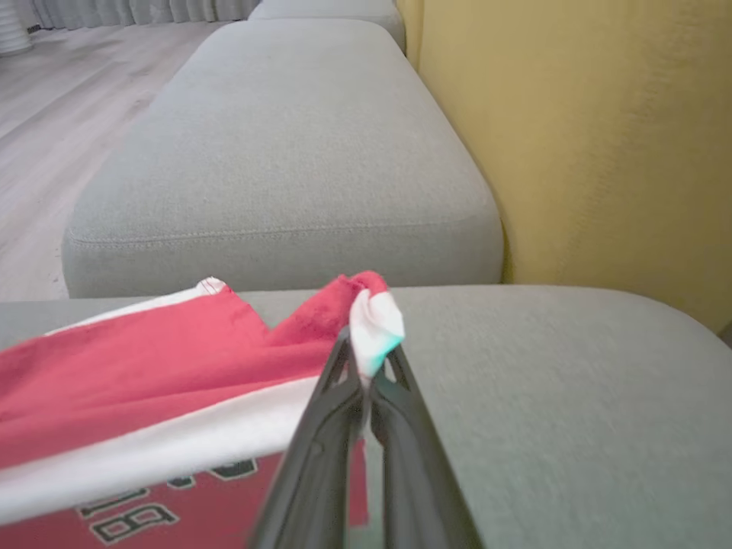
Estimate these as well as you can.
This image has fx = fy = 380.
From this vantage point, how far off is the garment at [103, 373]? Tell me briefly.
=> Looks like 0.231 m.
Compared with the spot at [79, 44], is the spot at [524, 457] farther from the camera? Reply YES or NO.
=> NO
how much behind the spot at [117, 258] is the spot at [43, 98]
Tell me briefly.
=> That's about 1.311 m.
The spot at [174, 303] or the spot at [162, 42], which one's closer? Tell me briefly.
=> The nearer one is the spot at [174, 303].
Estimate depth: the spot at [524, 259]. Tell me briefly.
=> Close to 0.477 m.
Give an estimate of the distance between the garment at [103, 373] and the spot at [524, 259]. Tell me briefly.
=> Close to 0.449 m.
